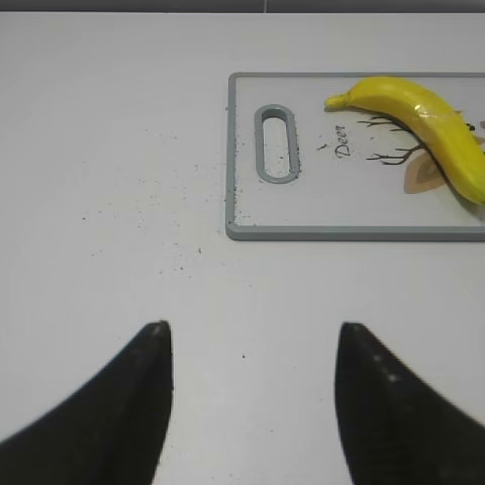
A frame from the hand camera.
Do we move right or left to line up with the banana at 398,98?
Hmm, right.
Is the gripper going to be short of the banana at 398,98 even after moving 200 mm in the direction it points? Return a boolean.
True
